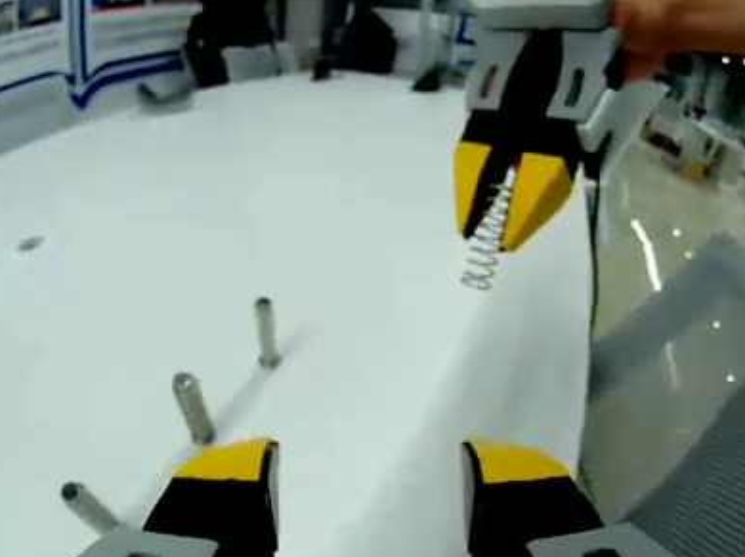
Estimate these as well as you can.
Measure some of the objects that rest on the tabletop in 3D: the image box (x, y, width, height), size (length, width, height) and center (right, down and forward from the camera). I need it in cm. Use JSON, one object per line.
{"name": "metal cylinder", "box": [172, 372, 44, 74], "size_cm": [1.4, 1.0, 5.7], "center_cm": [-10.1, 8.1, 21.1]}
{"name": "metal cylinder", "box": [254, 298, 27, 70], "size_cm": [1.2, 0.6, 5.5], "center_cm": [-7.2, 4.3, 27.1]}

